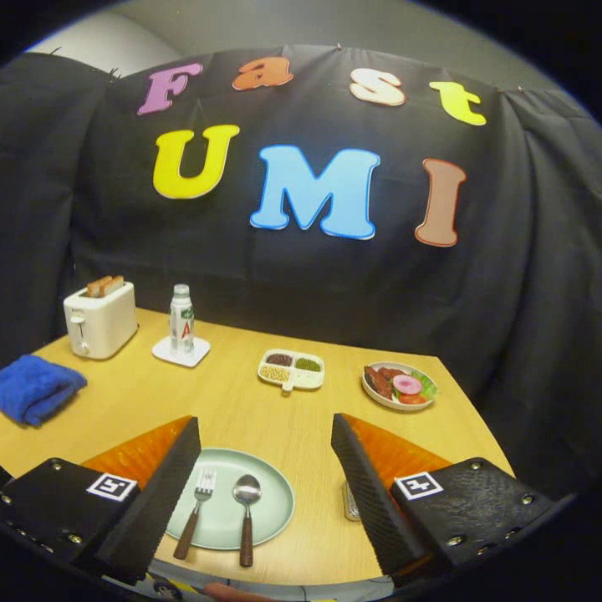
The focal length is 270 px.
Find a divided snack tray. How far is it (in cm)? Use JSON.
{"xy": [292, 369], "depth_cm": 65.5}
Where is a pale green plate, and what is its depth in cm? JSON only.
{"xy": [269, 502], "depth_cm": 29.5}
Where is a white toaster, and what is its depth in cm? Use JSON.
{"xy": [101, 318], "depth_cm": 57.5}
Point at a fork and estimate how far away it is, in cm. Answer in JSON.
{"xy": [195, 512], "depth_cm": 26.1}
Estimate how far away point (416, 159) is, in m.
0.626
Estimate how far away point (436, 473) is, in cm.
6.4
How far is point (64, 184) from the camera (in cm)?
88.6
